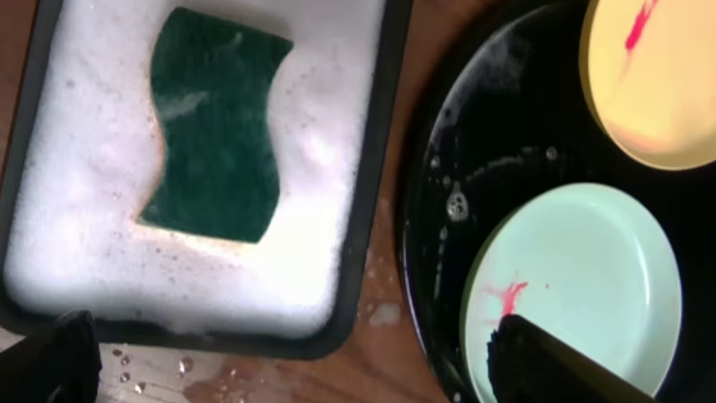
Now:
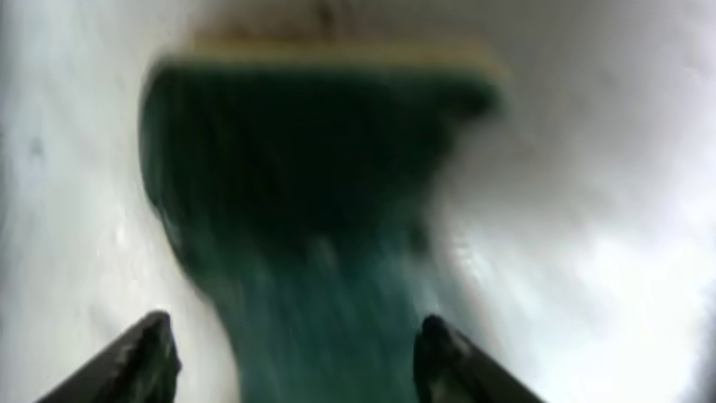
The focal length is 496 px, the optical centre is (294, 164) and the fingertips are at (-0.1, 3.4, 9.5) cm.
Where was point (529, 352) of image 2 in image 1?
[287, 181]
